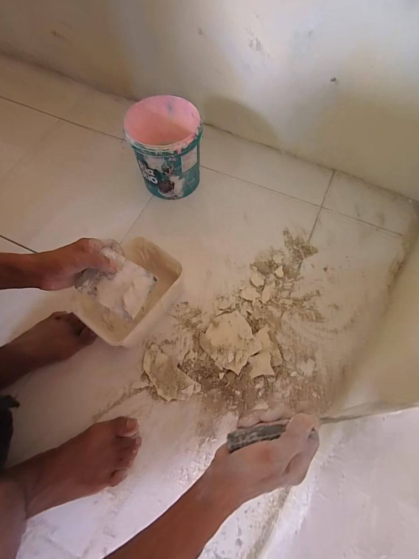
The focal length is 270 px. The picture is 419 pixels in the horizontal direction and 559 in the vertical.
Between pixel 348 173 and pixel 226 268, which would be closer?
pixel 226 268

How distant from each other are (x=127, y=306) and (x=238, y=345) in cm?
23.0

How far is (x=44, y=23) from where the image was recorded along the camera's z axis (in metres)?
0.824

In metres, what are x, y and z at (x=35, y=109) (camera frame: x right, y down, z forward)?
(-0.576, -0.561, 0.880)

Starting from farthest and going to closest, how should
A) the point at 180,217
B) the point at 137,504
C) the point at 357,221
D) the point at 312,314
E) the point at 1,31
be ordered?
the point at 1,31
the point at 180,217
the point at 357,221
the point at 312,314
the point at 137,504

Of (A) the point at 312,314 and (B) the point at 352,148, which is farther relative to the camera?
(B) the point at 352,148

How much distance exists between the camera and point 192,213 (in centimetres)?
73.4

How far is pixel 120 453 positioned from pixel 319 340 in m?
0.419

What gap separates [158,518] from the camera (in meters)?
0.299

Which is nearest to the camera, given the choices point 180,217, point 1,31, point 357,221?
point 357,221

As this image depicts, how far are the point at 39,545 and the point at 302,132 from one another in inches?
38.94

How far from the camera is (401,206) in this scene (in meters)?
0.667

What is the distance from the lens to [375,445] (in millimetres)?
314

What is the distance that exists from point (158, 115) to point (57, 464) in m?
0.732

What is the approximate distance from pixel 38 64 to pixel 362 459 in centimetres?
142.4

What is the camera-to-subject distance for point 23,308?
1.869 feet

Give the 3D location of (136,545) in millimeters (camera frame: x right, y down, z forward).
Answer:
(-78, 283, 284)

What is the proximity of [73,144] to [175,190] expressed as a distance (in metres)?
0.453

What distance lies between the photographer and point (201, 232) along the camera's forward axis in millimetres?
699

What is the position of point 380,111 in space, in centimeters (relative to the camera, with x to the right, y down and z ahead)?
(36.0, -35.4, 56.2)

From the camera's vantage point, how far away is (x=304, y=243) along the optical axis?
0.624 metres

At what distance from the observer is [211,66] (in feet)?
2.222

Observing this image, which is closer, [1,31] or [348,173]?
[348,173]
